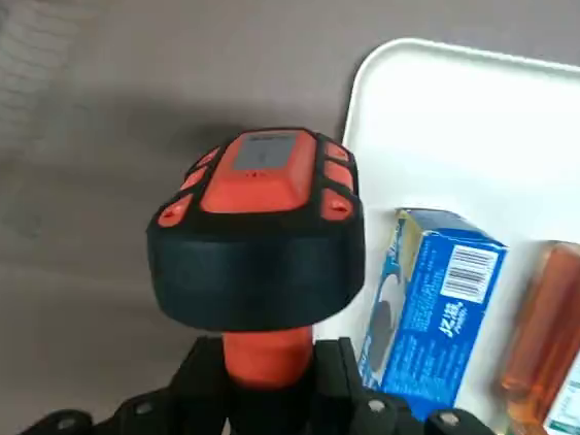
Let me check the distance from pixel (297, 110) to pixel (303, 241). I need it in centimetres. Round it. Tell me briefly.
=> About 21 cm.
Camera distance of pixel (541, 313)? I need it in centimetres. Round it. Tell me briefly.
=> Roughly 27 cm.
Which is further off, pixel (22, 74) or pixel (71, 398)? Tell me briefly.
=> Pixel (71, 398) is deeper.
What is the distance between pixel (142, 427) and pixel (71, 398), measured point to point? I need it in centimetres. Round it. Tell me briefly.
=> About 34 cm apart.
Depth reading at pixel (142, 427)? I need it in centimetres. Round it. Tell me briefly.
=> The camera is 9 cm from pixel (142, 427).
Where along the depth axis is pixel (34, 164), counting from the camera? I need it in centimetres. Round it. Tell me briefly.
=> The camera is 31 cm from pixel (34, 164).
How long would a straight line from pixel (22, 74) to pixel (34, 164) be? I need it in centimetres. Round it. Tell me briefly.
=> Roughly 6 cm in a straight line.
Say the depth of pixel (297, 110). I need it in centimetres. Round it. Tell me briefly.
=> Maybe 28 cm.
